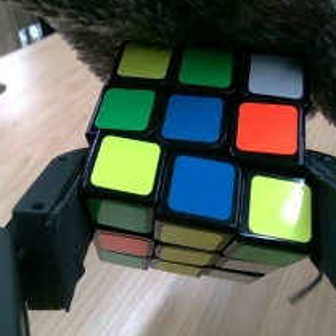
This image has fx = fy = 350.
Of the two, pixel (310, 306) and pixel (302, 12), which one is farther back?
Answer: pixel (310, 306)
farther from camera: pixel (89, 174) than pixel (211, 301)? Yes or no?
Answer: No
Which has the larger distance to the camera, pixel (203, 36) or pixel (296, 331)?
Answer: pixel (296, 331)
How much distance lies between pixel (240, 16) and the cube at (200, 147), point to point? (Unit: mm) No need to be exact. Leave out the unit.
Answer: 46
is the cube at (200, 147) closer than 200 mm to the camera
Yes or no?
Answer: Yes
